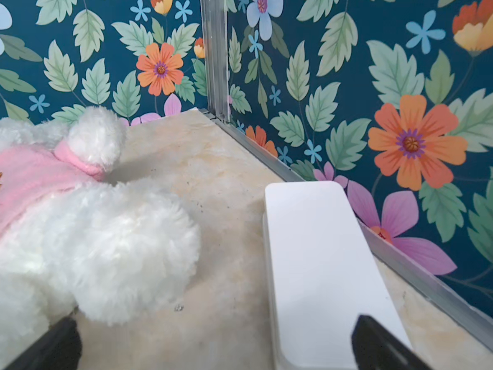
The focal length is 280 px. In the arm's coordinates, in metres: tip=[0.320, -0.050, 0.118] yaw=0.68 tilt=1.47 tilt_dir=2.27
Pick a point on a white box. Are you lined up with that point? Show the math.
White box: at (315, 265)
Going straight down, the gripper lands: below the image
Gap right in the image ≈ 0.064 m
Gap up in the image ≈ 0.073 m
Image right, in the arm's axes = (cos(yaw), sin(yaw)) = (cos(0.68), sin(0.68)) = (0.778, 0.629)
Image up, in the arm's axes = (-sin(yaw), cos(yaw)) = (-0.629, 0.778)
Move = gap right × image right + gap up × image up = 0.064 × (0.778, 0.629) + 0.073 × (-0.629, 0.778) = (0.004, 0.097) m
New position = tip + move = (0.320, -0.050) + (0.004, 0.097) = (0.324, 0.047) m
Length of the move = √(0.004² + 0.097²) = 0.097 m
Lined up (within 0.02 m)? 0.097 ≥ 0.02, so no
